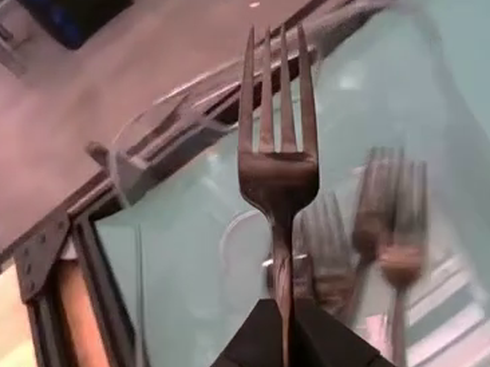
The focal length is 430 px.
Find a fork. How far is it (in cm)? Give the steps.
Location: (403, 252)
Edges: (379, 259), (424, 263)
Span in the image = sqrt((424 - 379)^2 + (263 - 259)^2) = 45 px
Real span ≈ 2.5 cm
Depth = focal length * real span / span in the image = 430 * 2.5 / 45 = 23.9 cm
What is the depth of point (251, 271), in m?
0.29
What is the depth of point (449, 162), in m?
0.27
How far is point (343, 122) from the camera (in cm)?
31.7
